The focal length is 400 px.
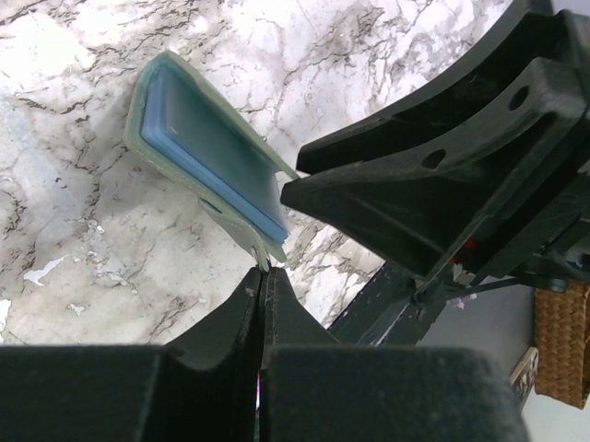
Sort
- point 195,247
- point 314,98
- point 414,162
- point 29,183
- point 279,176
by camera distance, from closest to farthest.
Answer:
point 414,162 < point 29,183 < point 195,247 < point 279,176 < point 314,98

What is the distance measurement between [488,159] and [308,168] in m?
0.097

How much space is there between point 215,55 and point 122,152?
81 millimetres

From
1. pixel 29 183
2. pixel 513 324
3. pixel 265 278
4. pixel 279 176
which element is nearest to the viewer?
pixel 265 278

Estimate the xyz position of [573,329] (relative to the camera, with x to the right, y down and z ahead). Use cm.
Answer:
(49.9, 19.4, 72.1)

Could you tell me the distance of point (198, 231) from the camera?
0.241 m

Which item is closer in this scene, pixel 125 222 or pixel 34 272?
pixel 34 272

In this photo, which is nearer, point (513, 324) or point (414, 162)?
point (414, 162)

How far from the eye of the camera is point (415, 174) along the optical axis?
15.0cm

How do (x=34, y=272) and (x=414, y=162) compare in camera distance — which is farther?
(x=34, y=272)

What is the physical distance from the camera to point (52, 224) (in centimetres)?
18.4

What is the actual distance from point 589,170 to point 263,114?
0.190 metres

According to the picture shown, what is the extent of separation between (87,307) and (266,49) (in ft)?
0.621

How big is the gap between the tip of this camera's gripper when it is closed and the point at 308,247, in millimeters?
164

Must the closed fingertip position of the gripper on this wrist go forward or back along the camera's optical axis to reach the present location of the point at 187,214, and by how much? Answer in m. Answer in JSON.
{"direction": "forward", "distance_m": 0.086}

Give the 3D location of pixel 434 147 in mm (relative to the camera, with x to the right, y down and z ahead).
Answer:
(51, -27, 148)

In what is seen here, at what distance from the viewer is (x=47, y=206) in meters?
0.182

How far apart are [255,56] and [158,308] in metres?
0.167

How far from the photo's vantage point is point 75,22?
0.596 ft

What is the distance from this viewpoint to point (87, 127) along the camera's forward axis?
0.625 ft

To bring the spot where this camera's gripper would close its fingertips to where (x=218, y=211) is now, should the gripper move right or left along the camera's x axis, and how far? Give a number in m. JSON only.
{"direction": "left", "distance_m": 0.024}

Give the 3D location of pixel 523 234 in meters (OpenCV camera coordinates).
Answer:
(0.083, 0.005, 0.147)

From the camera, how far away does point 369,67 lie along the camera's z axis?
13.26 inches

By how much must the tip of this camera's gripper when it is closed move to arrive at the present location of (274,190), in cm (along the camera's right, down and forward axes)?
(0.0, -3.7, 7.3)

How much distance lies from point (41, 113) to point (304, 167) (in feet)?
0.417

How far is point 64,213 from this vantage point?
0.617ft

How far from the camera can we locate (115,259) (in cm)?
20.8
